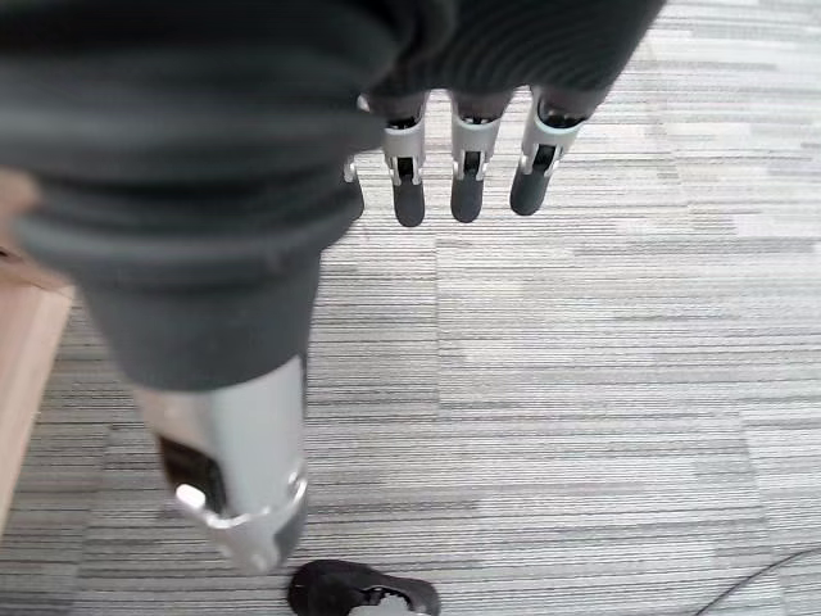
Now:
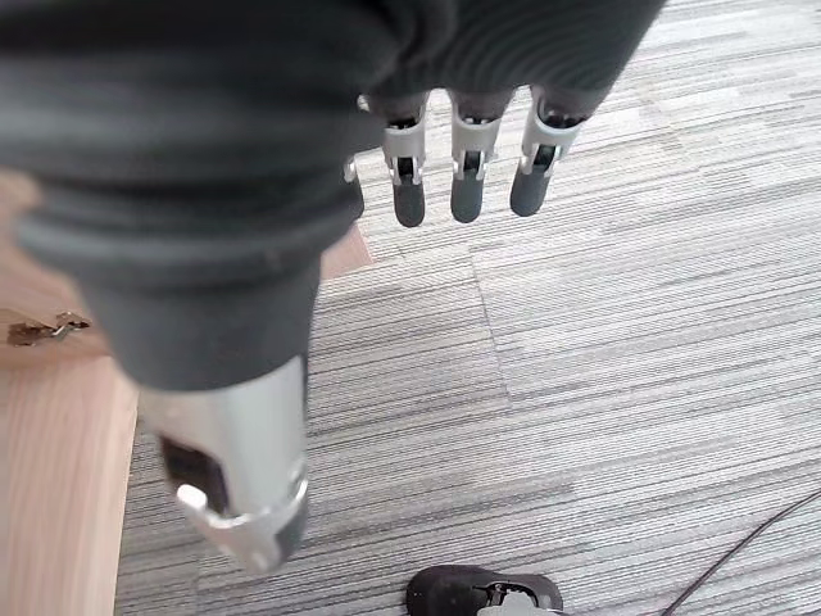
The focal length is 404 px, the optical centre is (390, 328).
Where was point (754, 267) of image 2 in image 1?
[712, 319]
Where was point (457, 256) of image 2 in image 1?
[422, 247]
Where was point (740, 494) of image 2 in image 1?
[635, 541]
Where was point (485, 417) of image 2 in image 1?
[410, 420]
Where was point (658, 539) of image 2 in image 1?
[546, 569]
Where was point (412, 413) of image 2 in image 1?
[338, 403]
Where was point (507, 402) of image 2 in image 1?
[436, 408]
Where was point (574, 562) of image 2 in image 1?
[460, 577]
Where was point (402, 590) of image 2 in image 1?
[288, 576]
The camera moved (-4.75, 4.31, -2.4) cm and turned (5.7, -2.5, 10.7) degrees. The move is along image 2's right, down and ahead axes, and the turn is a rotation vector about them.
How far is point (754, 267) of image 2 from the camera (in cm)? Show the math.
In image 1: (712, 319)
Lens distortion: small
Corrected for the turn = (712, 319) rotated by (-5.7, 2.5, -10.7) degrees = (736, 296)
Disparity in y = 296 - 267 = 29 px
Pixels from centre = 296 - 328 = -32 px
Depth = (focal length * move down - pixels from centre * move ahead) / disparity = (404 * 4.31 - (-32) * (-2.4)) / 29 = (1741.24 - 76.8) / 29 = 1664.44 / 29 = 57.4 cm
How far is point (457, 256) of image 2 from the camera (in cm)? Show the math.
In image 1: (422, 247)
Lens distortion: small
Corrected for the turn = (422, 247) rotated by (-5.7, 2.5, -10.7) degrees = (427, 282)
Disparity in x = 427 - 457 = -30 px
Pixels from centre = 427 - 390 = 37 px
Depth = (focal length * move right - pixels from centre * move ahead) / disparity = (404 * (-4.75) - 37 * (-2.4)) / (-30) = (-1919 - (-88.8)) / (-30) = -1830.2 / (-30) = 61.0 cm
